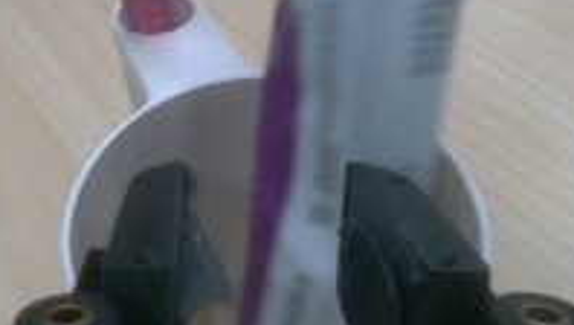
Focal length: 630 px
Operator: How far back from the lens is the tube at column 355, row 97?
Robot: 0.105 m
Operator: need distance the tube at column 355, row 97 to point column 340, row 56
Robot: 0.008 m
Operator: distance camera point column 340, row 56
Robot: 0.108 m
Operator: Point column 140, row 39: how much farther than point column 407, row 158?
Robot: 0.048 m
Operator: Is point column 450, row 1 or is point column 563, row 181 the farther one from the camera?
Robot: Point column 563, row 181
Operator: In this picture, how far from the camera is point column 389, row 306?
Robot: 0.078 m
